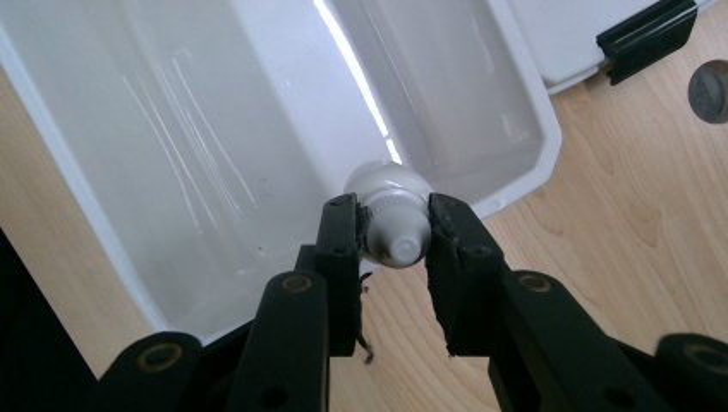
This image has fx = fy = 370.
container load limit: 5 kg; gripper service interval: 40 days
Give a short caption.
Gripper holding a small white object

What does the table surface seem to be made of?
It looks like light wood or a wood-effect laminate.

How far back from the lens is the point at (141, 141)?
The point at (141, 141) sits about 10.0 inches away.

Compared with the small white bulb at (390, 213), is the bin at (198, 172) closer to the camera? Answer yes or no.
No

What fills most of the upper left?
An empty white plastic container

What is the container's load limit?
The container's load limit is 5 kg.

